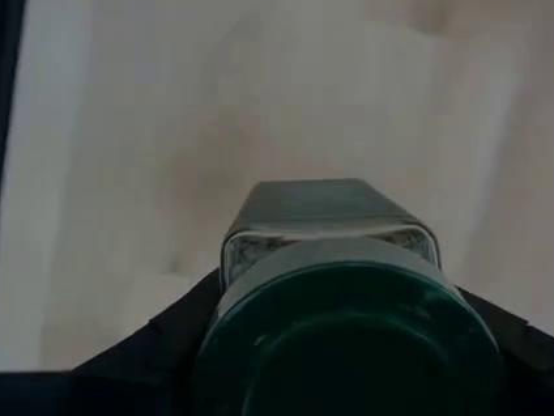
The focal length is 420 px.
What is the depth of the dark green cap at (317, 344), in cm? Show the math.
Physical span ≈ 4.5 cm
Edges: (203, 344), (494, 344)
Span in pixels = 494 - 203 = 291 px
Distance from the camera = focal length × physical span / span in pixels = 420 × 4.5 / 291 = 6.5 cm
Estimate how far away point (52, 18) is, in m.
0.208
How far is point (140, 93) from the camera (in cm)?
21.5
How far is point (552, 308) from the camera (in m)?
0.240
